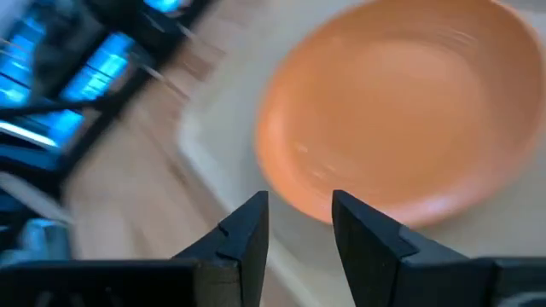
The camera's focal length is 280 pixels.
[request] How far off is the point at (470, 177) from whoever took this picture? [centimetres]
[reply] 20.4 cm
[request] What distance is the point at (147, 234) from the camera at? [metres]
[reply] 0.385 m
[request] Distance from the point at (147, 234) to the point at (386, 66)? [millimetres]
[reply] 374 mm
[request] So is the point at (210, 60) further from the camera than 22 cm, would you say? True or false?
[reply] true
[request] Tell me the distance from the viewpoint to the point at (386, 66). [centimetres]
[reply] 29.5 cm
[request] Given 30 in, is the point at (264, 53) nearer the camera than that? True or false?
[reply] true
